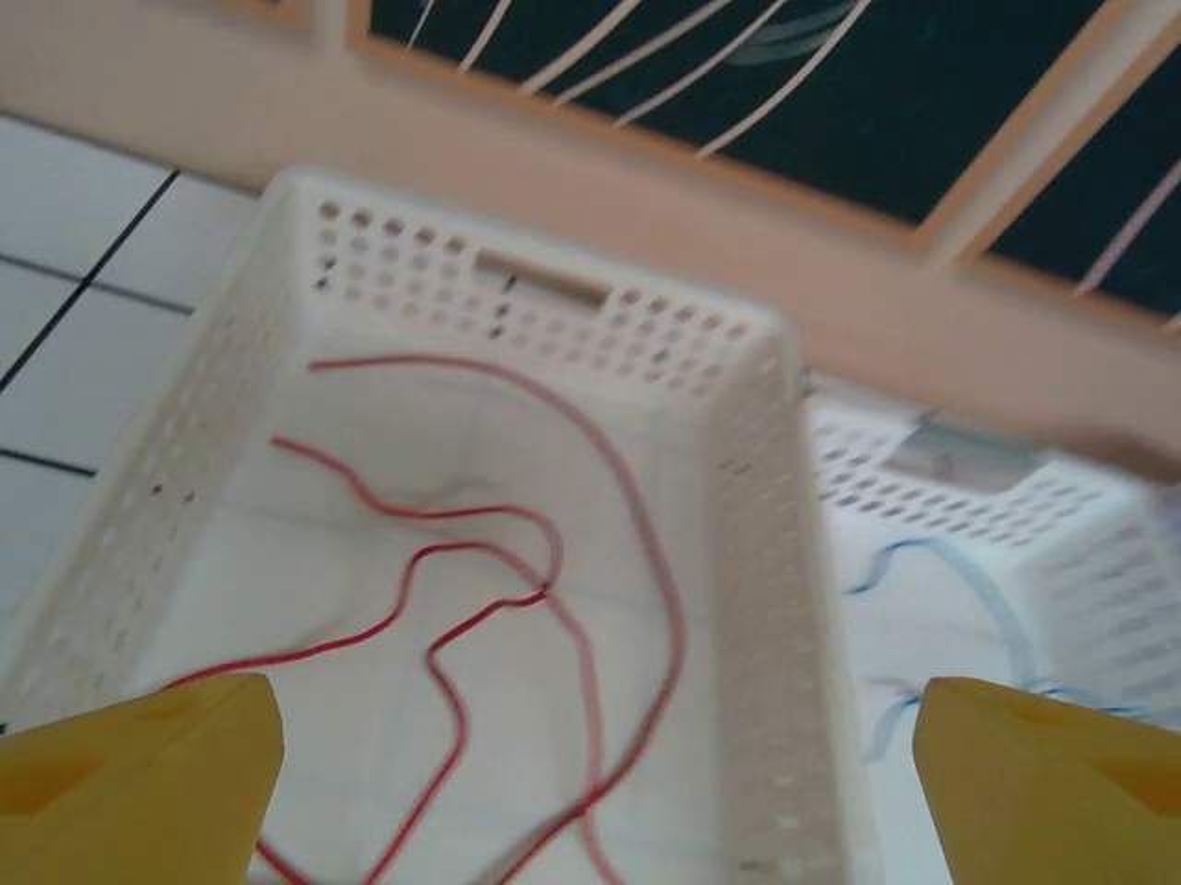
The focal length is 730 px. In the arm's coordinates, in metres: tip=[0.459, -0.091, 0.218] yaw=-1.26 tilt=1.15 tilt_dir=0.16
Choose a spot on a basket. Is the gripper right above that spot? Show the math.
Basket: at (775, 555)
Spot straight below the gripper: below the image
Offset right in the image ≈ 0.135 m
Offset up in the image ≈ 0.128 m
Image right, in the arm's axes = (cos(yaw), sin(yaw)) = (cos(-1.26), sin(-1.26)) = (0.306, -0.952)
Image up, in the arm's axes = (-sin(yaw), cos(yaw)) = (0.952, 0.306)
Move = offset right × image right + offset up × image up = 0.135 × (0.306, -0.952) + 0.128 × (0.952, 0.306) = (0.163, -0.089) m
Goal = tip + move = (0.459, -0.091) + (0.163, -0.089) = (0.622, -0.180) m
Length of the move = √(0.163² + (-0.089)²) = 0.186 m
Lined up (within 0.02 m)? 0.186 ≥ 0.02, so no
